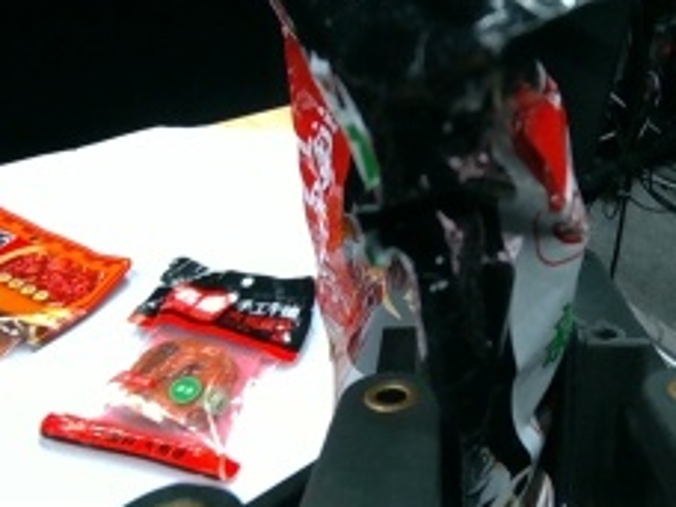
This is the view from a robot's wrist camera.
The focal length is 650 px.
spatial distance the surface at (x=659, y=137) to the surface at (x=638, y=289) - 625 mm
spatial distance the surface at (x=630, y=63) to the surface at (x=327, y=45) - 1813 mm
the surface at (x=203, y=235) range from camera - 536 mm
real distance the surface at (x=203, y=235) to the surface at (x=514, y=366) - 481 mm
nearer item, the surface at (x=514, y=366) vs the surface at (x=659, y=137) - The surface at (x=514, y=366)
